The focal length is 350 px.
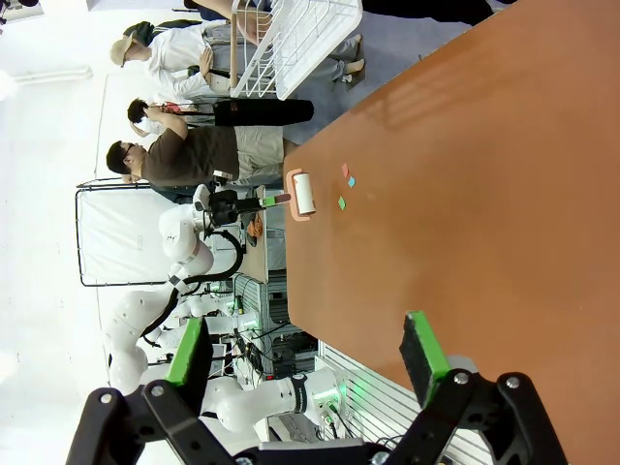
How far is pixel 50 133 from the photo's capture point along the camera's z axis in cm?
245.5

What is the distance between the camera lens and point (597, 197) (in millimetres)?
291

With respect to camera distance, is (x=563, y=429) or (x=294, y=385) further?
(x=294, y=385)

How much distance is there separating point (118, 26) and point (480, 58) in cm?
327.8

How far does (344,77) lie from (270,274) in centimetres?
127.9

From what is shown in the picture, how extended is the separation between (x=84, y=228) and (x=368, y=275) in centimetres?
276.1

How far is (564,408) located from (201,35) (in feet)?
6.715

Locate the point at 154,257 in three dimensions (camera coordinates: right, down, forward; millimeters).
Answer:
(-1354, 155, 2838)

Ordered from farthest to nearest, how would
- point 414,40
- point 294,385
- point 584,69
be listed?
point 414,40 → point 294,385 → point 584,69

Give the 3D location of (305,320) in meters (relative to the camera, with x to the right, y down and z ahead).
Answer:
(-0.017, 0.274, 1.171)

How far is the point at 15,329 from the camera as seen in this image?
2246 mm

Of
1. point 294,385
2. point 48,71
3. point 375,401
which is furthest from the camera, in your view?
point 48,71

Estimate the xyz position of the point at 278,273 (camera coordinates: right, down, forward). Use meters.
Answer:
(-0.185, 0.197, 2.004)

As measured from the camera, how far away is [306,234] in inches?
45.07

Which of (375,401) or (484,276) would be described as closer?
(484,276)

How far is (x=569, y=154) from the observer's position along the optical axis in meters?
0.322

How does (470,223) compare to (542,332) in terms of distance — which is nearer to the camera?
(542,332)

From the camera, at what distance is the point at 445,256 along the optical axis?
0.542m

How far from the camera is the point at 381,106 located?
702mm

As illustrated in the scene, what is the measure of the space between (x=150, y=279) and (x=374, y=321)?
2576mm

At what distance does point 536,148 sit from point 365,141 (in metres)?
0.447

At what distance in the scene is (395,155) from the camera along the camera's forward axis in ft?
2.175

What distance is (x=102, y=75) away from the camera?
2.659 m
